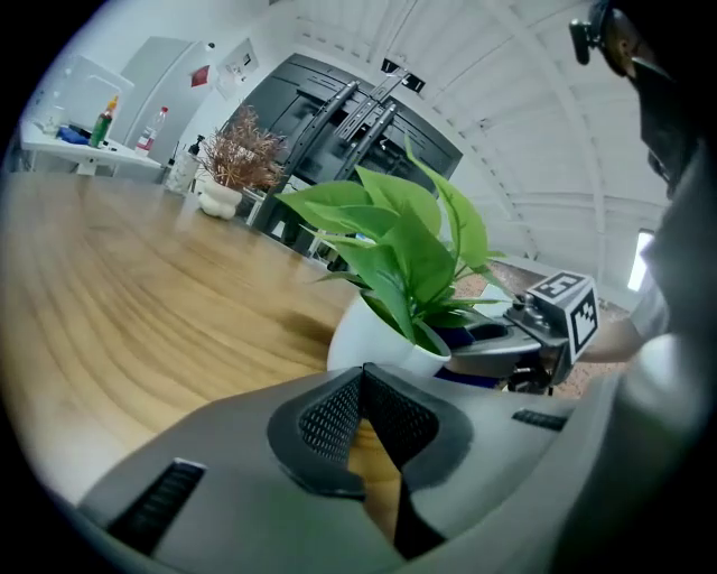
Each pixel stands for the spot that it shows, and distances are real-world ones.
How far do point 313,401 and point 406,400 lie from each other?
0.140ft

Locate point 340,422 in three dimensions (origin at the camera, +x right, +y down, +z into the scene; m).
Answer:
(-0.011, 0.073, 0.075)

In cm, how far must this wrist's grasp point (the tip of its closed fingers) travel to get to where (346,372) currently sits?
1.9

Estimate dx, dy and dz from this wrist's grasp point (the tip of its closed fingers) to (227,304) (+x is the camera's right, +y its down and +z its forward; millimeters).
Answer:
(-140, -34, 34)

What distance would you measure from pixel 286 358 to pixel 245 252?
0.240 m

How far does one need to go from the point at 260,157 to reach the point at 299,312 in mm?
384

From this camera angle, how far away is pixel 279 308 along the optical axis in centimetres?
19.6

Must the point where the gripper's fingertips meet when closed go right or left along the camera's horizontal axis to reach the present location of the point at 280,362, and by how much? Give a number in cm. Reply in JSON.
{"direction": "left", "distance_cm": 7.4}

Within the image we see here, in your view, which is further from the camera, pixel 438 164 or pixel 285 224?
pixel 285 224

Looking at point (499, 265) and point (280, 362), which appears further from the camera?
point (499, 265)

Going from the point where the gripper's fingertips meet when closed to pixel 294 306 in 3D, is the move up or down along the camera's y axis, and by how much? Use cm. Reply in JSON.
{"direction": "up", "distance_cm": 2.5}

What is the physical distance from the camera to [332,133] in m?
0.601

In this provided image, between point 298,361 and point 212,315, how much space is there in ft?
0.288

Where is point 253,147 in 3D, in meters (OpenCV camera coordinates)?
(-0.241, -0.314, 0.282)

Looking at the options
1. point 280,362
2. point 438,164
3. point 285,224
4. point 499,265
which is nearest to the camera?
point 280,362

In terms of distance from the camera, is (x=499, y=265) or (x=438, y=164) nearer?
(x=438, y=164)

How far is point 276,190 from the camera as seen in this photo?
0.569 meters

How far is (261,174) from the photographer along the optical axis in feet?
1.133

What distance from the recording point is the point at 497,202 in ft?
6.991

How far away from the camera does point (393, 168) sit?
71.8cm

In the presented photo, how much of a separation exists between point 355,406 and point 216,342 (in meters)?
0.111

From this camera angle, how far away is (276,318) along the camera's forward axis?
0.174m

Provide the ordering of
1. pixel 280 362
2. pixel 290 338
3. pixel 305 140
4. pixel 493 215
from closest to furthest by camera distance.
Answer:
1. pixel 280 362
2. pixel 290 338
3. pixel 305 140
4. pixel 493 215

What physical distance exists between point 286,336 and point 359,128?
84.0 centimetres

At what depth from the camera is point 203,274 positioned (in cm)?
15.3

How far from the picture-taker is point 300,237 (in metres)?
0.643

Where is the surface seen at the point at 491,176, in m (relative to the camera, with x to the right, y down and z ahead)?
(1.954, -1.624, 1.880)
